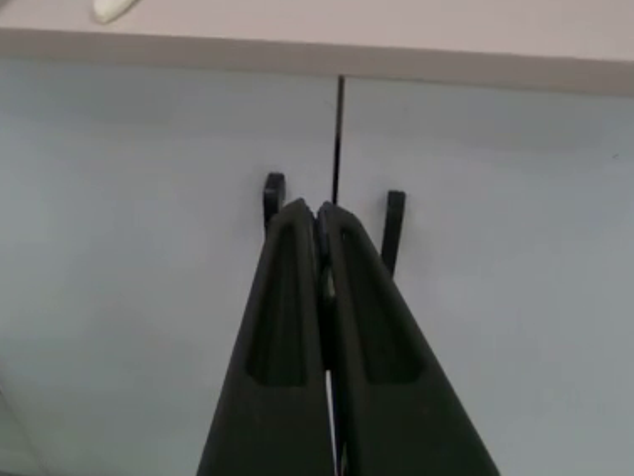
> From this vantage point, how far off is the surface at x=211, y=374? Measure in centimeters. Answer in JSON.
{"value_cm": 54.4}
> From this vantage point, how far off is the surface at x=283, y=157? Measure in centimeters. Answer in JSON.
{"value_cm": 37.0}
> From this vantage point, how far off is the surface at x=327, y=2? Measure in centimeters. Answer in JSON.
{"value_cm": 35.4}
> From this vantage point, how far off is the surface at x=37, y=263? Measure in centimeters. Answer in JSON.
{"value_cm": 47.3}
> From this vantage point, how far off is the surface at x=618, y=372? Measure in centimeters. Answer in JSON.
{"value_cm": 46.6}
